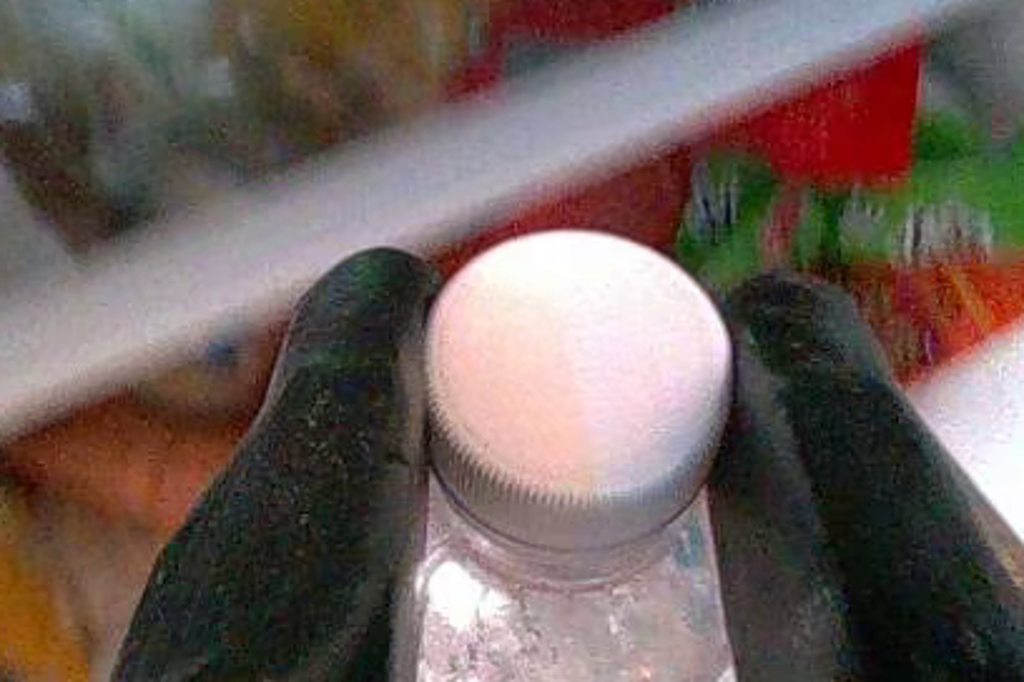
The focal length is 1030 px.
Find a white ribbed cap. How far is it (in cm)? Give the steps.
Position in the image: (576, 349)
Edges: (579, 231), (579, 547)
Size in pixels = 547 − 231 = 316 px
Real size ≈ 3.0 cm
Depth = focal length × real size ÷ size in pixels = 1030 × 3.0 ÷ 316 = 9.8 cm
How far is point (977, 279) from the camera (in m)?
0.37
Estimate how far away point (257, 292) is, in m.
0.21
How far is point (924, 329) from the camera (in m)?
0.37
